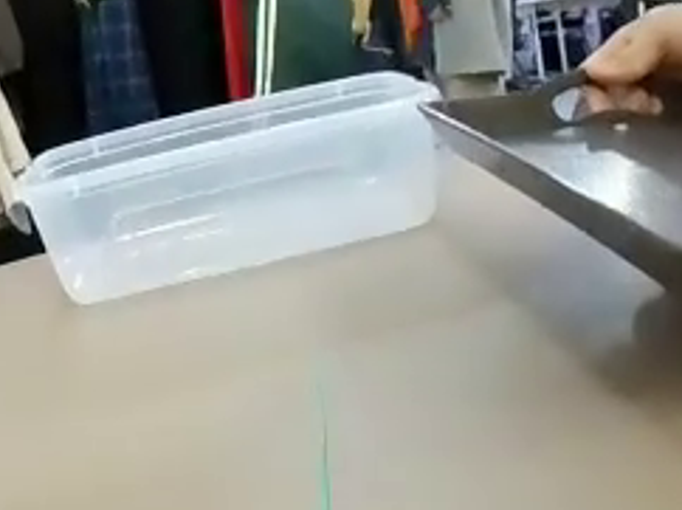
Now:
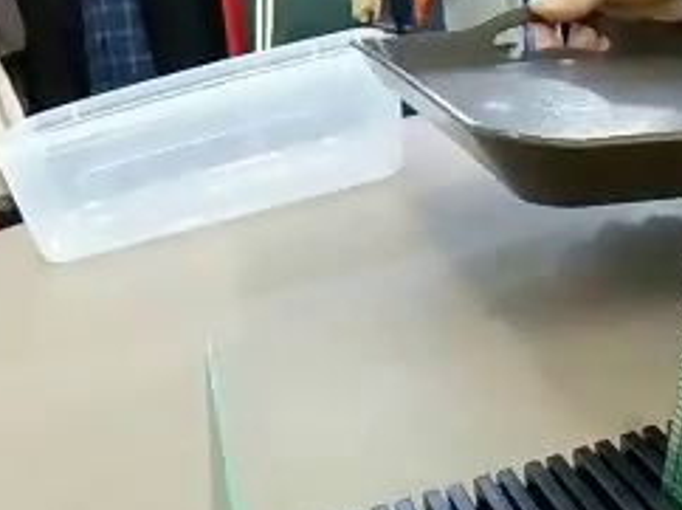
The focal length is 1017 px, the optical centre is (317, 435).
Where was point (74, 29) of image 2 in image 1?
[72, 49]
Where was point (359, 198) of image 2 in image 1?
[393, 249]
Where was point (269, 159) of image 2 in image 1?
[303, 206]
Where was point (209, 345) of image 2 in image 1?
[265, 407]
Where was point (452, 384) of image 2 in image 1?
[529, 465]
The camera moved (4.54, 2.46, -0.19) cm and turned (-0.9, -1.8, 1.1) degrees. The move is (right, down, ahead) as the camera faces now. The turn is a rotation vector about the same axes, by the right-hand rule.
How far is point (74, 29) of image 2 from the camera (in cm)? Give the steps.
Match in image 1: (72, 49)
Lens distortion: too large to triangulate
Depth by eye ≈ 182.0 cm
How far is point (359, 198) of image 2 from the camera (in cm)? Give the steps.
Match in image 1: (393, 249)
Lens distortion: small
With the camera's turn undone = (393, 249) rotated by (0.9, 1.8, -1.1) degrees = (422, 230)
Parallax in x = 422 − 359 = 63 px
Pixels from centre = 422 − 317 = 105 px
Depth = (focal length × move right − pixels from centre × move ahead) ÷ parallax = (1017 × 4.54 − 105 × (-0.19)) ÷ 63 = (4617.18 − (-19.95)) ÷ 63 = 4637.13 ÷ 63 = 73.6 cm
